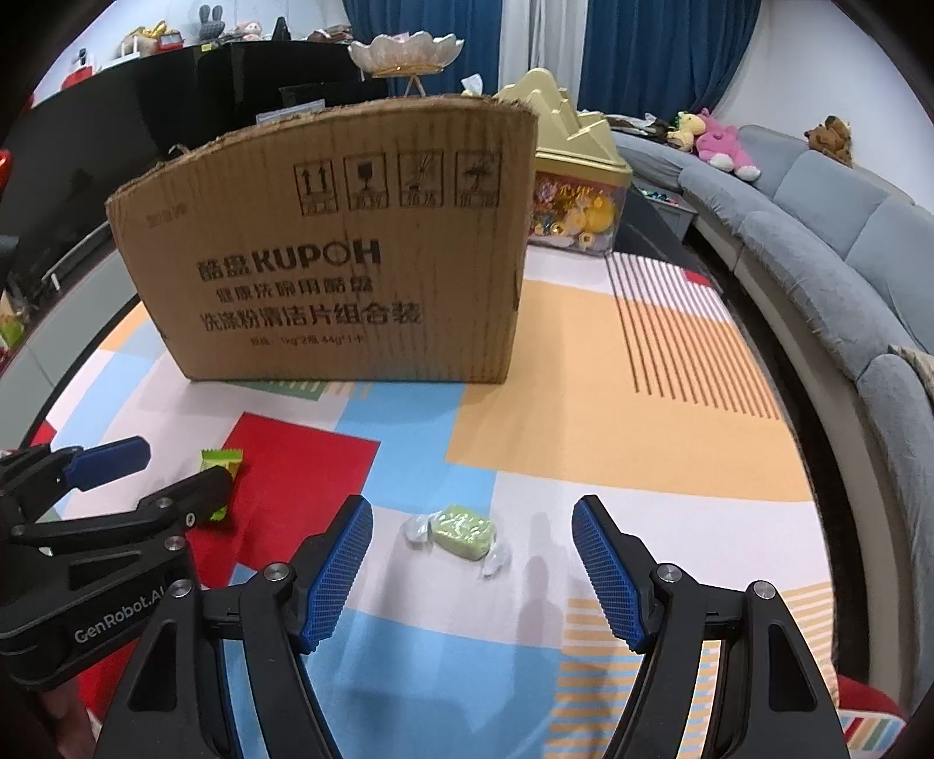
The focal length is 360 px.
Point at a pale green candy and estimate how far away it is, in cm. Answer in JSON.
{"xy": [465, 533], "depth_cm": 14.1}
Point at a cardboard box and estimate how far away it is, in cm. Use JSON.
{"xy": [358, 241], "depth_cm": 13.6}
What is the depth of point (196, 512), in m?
0.10
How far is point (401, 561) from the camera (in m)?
0.14
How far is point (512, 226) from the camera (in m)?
0.13
